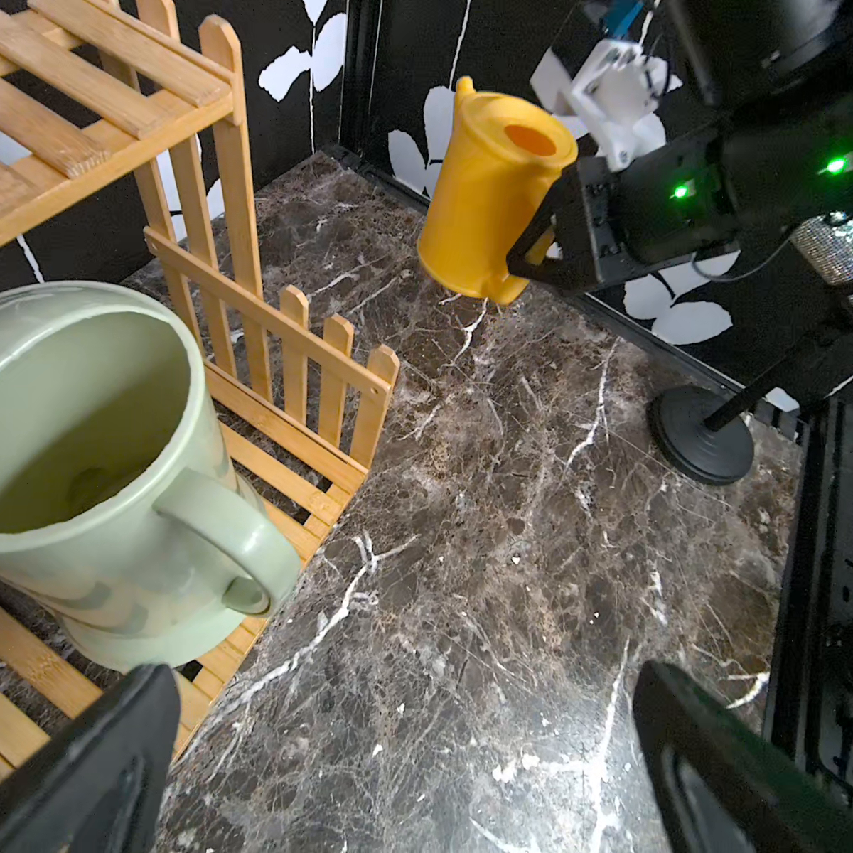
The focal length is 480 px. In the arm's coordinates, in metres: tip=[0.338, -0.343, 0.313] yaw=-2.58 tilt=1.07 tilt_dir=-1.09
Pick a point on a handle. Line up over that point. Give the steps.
Handle: pixel (195, 502)
Spot straight below the gripper: (340, 738)
Offset right in the picture ~ -0.068 m
Offset up in the picture ~ 0.063 m
Picture right, in the arm's axes = (cos(yaw), sin(yaw)) = (cos(-2.58), sin(-2.58)) = (-0.846, -0.533)
Picture up, in the arm's axes = (-sin(yaw), cos(yaw)) = (0.533, -0.846)
Move = offset right * picture right + offset up * picture up = -0.068 * (-0.846, -0.533) + 0.063 * (0.533, -0.846) = (0.091, -0.017) m
New position = tip + move = (0.338, -0.343) + (0.091, -0.017) = (0.429, -0.360) m
Distance to move = sqrt(0.091**2 + (-0.017)**2) = 0.093 m
Lined up before moving (within 0.02 m)? 0.093 >= 0.02, so no
